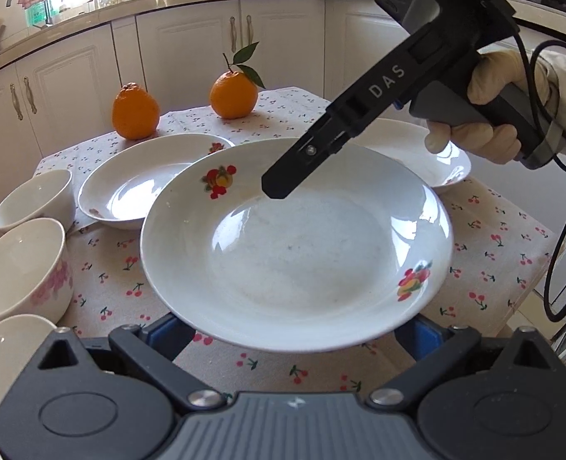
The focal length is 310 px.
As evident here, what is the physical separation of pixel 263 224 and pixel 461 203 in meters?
0.23

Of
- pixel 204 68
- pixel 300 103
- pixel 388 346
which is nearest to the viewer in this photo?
pixel 388 346

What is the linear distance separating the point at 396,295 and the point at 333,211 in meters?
0.08

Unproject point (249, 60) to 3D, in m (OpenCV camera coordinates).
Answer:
(-0.134, -0.653, 1.072)

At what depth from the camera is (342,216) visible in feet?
0.66

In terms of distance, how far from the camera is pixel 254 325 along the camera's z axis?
0.13 metres

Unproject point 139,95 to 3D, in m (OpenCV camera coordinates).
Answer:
(-0.222, -0.207, 0.411)

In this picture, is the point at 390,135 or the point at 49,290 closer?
the point at 49,290

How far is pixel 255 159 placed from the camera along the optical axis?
0.745 feet

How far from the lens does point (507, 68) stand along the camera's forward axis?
13.7 centimetres

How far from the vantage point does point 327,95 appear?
130.0cm

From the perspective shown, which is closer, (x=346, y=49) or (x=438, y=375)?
(x=438, y=375)

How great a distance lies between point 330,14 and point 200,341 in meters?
1.30

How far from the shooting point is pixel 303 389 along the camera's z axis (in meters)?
0.16

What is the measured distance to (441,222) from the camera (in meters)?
0.15

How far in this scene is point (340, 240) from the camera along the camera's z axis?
0.613ft

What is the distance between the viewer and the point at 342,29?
1027 mm

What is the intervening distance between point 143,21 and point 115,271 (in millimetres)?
980

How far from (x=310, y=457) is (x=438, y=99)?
19.6cm

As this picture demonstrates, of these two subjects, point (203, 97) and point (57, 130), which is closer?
point (57, 130)

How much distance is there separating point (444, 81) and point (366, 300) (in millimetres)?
140

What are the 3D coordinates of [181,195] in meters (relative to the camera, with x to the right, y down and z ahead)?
(-0.065, -0.022, 0.190)

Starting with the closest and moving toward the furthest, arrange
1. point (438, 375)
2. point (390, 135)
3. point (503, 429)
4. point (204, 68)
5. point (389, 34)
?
point (503, 429) < point (438, 375) < point (390, 135) < point (389, 34) < point (204, 68)
